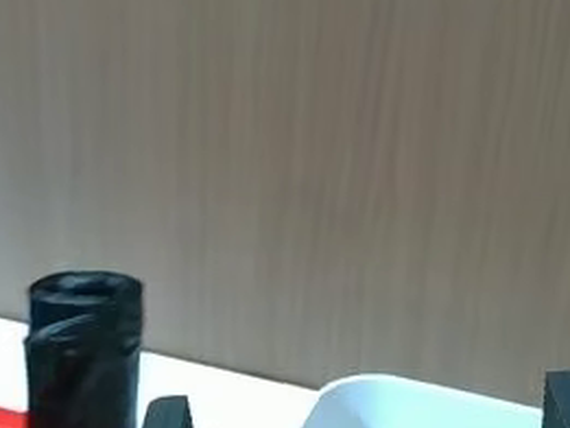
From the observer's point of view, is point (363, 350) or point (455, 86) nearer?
point (455, 86)

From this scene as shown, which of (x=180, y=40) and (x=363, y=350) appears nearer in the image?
(x=180, y=40)

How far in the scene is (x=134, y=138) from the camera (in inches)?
21.53

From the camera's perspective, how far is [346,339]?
1.834ft

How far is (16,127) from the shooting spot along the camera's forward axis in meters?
0.57

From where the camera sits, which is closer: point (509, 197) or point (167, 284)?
point (509, 197)

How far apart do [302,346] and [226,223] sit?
3.78 inches

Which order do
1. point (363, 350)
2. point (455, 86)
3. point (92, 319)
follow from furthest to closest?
point (363, 350) > point (455, 86) > point (92, 319)

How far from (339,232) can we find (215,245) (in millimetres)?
85

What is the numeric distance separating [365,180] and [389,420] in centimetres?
15.8

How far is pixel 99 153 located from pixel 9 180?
2.87 inches

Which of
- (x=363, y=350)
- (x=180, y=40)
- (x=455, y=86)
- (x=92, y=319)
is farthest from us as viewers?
(x=363, y=350)

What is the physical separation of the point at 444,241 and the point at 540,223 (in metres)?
0.06

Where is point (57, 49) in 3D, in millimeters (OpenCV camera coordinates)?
(-140, -103, 538)

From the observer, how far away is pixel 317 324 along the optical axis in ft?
1.84

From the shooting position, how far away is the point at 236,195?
1.773 feet

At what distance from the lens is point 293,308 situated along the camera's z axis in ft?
1.84

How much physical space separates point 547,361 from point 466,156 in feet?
0.46

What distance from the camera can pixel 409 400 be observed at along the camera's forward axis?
1.289 feet

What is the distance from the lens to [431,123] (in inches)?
18.92

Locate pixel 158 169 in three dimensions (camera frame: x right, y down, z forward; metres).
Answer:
(-0.079, -0.029, 0.550)

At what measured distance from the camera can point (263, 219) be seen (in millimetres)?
541

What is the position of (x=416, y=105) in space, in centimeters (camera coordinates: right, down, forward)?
(7.4, -6.1, 47.9)
